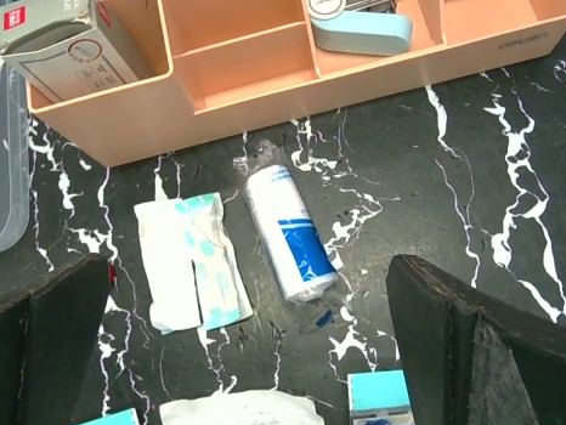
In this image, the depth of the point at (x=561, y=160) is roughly 30.8 cm.
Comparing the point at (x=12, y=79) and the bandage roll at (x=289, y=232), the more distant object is the point at (x=12, y=79).
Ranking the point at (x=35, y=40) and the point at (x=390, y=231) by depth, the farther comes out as the point at (x=390, y=231).
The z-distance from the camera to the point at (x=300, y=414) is 28.0 cm.
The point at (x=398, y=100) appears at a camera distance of 33.1 cm.
